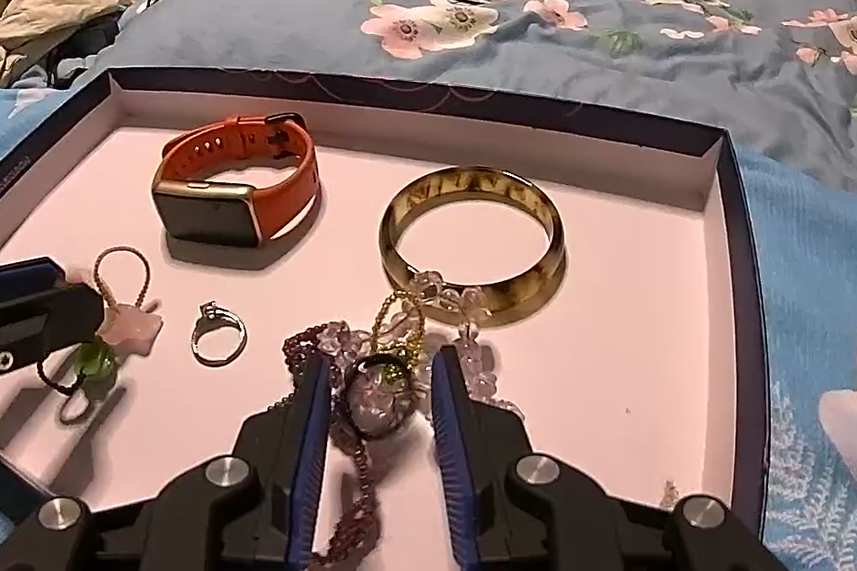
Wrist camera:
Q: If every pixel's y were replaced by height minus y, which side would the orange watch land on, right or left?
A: left
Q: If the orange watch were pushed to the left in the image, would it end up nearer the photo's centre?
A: no
